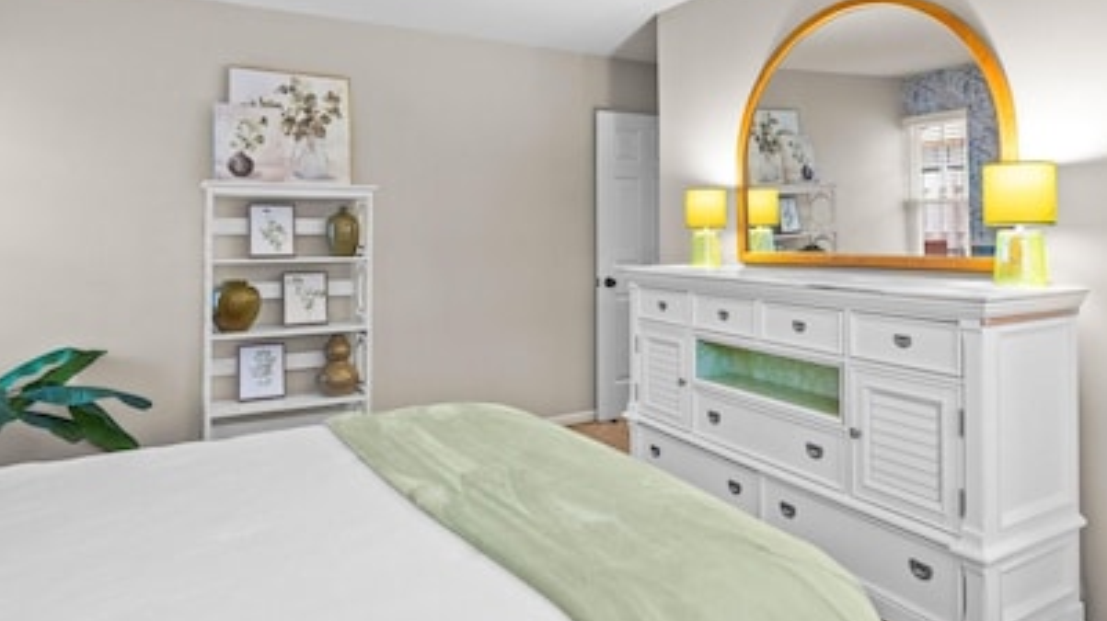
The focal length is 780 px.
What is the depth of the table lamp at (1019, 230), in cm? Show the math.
Endpoints: (1019, 159), (1019, 284)
True span ≈ 37.1 cm
Span in pixels = 284 - 159 = 125 px
Distance = focal length · true span / span in pixels = 780 · 37.1 / 125 = 231.5 cm
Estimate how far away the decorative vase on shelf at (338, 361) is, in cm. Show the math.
Endpoints: (340, 333), (340, 396)
True span ≈ 32.9 cm
Span in pixels = 396 - 333 = 63 px
Distance = focal length · true span / span in pixels = 780 · 32.9 / 63 = 407.3 cm
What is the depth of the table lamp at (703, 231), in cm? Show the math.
Endpoints: (706, 186), (706, 267)
True span ≈ 36.7 cm
Span in pixels = 267 - 186 = 81 px
Distance = focal length · true span / span in pixels = 780 · 36.7 / 81 = 353.4 cm
